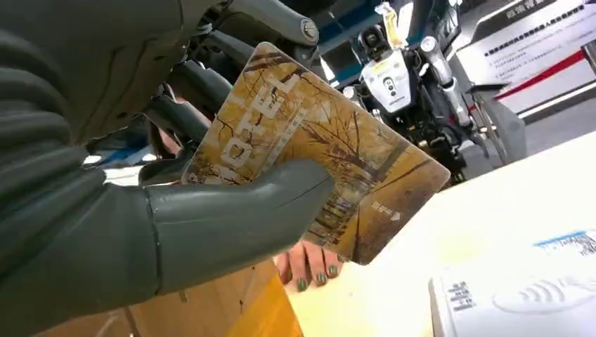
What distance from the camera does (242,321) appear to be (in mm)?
138

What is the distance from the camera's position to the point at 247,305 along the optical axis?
5.73 inches

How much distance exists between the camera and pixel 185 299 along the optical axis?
113 mm

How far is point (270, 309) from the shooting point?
16.2 cm

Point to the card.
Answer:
(316,154)

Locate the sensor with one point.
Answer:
(520, 295)

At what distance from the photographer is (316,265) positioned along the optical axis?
11.70 inches
